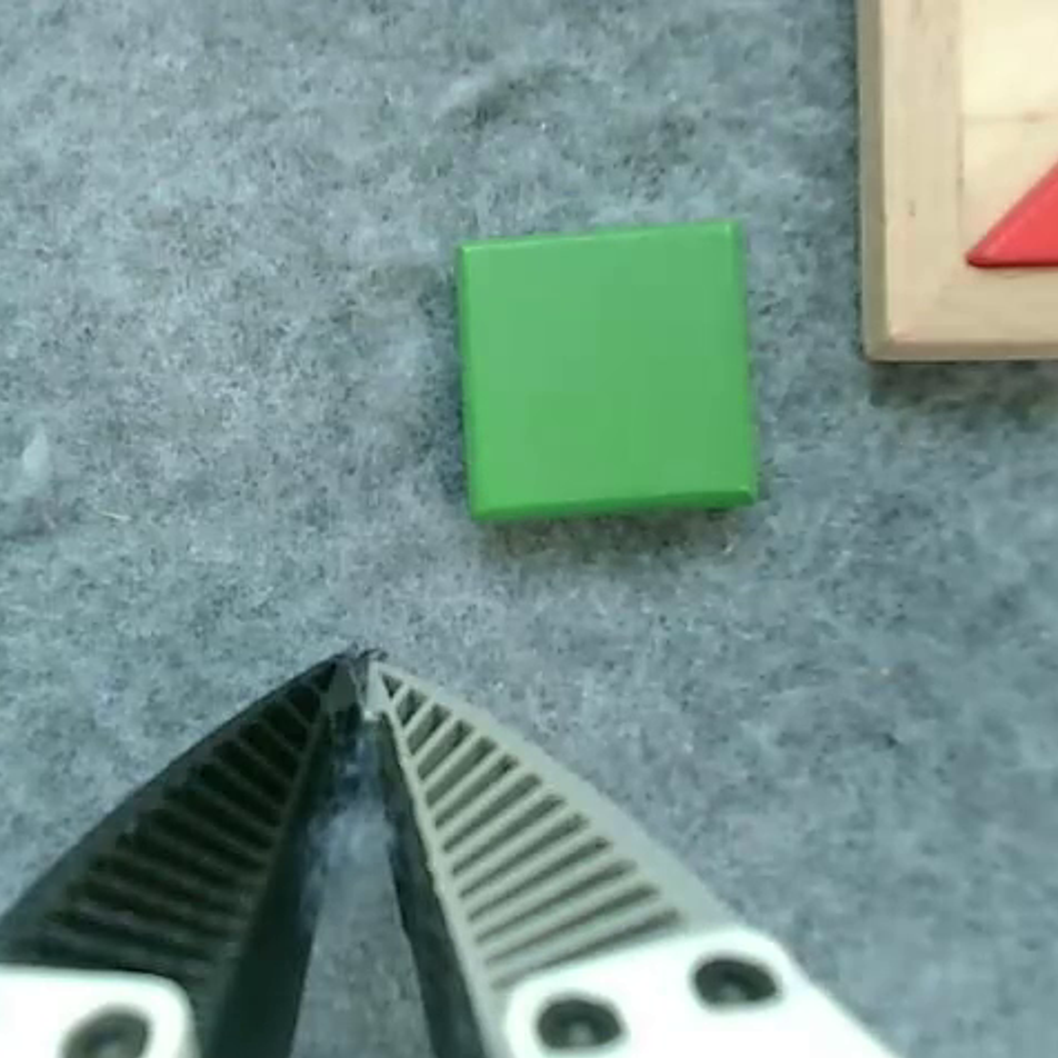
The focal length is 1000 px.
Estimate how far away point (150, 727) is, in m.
0.135
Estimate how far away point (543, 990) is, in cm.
7.2
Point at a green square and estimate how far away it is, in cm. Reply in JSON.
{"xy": [607, 367], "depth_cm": 12.2}
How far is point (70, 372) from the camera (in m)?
0.139
